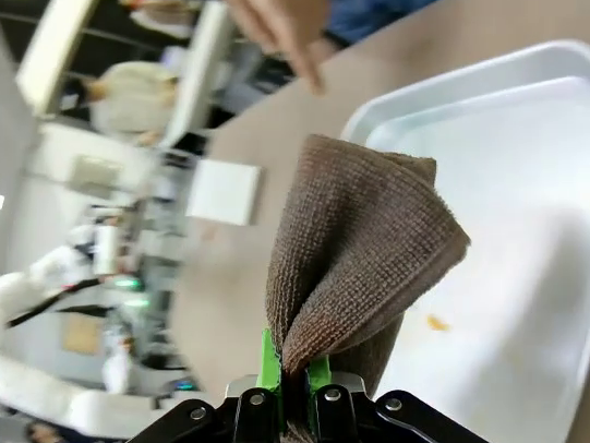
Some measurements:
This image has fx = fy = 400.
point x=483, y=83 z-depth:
0.289 meters
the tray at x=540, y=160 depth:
0.242 meters
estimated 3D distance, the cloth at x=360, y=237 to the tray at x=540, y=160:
0.208 meters
